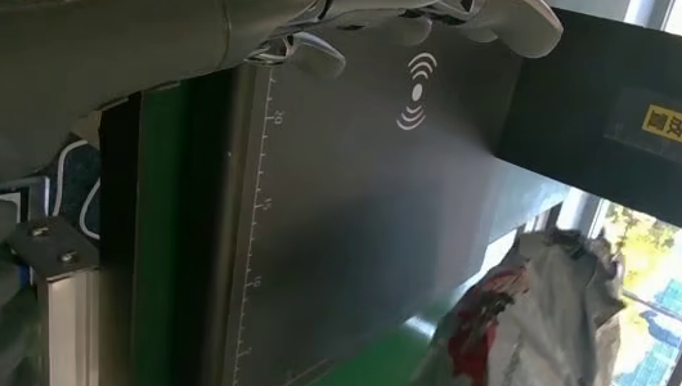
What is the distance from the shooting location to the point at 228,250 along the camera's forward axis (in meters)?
0.29

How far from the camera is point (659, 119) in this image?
1.274ft

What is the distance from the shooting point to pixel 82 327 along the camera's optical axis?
35.1 cm

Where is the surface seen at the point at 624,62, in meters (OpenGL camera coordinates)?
(0.218, 0.100, -0.400)

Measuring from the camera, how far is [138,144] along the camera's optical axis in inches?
10.54

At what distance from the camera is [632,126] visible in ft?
1.32

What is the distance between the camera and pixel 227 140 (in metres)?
0.26

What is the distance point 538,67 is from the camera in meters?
0.45

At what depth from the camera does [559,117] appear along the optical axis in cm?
44.5

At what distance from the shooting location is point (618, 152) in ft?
1.36
